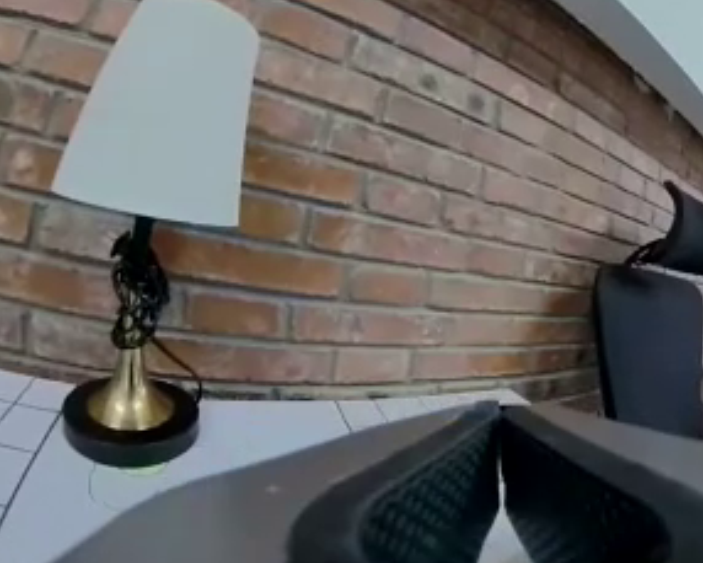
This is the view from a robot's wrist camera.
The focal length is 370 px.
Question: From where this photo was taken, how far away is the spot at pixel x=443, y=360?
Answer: 57.4 cm.

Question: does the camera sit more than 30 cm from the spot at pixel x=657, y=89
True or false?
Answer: True.

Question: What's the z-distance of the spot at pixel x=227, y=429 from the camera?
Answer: 40.4 cm.

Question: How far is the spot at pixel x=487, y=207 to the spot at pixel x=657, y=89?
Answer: 54.5 cm.

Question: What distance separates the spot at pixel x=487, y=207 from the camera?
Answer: 54.2 cm.

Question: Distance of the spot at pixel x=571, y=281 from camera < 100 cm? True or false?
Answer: True.

